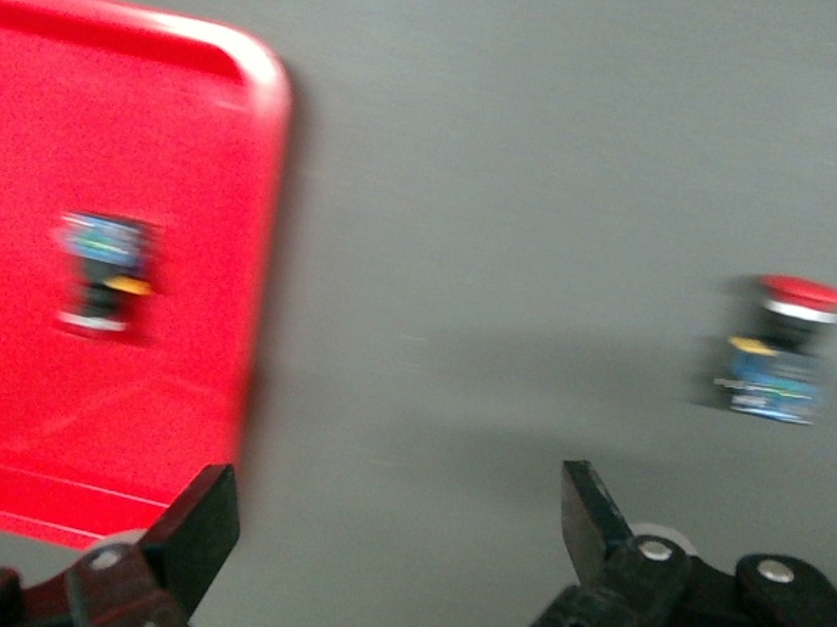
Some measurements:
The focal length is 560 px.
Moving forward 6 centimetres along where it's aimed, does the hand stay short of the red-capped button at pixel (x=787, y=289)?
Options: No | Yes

Yes

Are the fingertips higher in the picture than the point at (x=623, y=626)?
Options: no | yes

yes

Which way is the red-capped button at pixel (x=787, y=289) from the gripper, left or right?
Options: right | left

right

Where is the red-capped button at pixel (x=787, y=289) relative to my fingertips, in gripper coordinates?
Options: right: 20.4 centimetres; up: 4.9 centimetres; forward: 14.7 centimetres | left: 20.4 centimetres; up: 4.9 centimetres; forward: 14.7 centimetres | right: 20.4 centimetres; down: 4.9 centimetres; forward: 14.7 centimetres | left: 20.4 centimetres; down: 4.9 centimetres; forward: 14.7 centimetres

right: 20.4 centimetres; up: 4.9 centimetres; forward: 14.7 centimetres

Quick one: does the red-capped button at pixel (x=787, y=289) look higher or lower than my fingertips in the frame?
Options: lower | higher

higher

